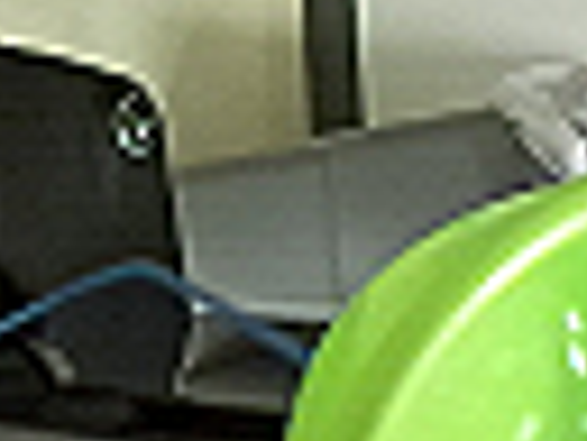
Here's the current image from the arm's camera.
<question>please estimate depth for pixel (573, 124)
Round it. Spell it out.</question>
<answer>Eighty-one centimetres</answer>
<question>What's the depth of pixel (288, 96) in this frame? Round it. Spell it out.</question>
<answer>One hundred fifty-six centimetres</answer>
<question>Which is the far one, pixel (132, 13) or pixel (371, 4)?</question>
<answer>Pixel (371, 4)</answer>
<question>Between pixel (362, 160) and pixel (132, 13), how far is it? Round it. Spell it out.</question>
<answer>Forty-seven centimetres</answer>
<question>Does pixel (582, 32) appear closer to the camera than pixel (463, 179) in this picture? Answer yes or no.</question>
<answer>No</answer>
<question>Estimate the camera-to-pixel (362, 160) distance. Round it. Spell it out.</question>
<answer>Ninety-six centimetres</answer>
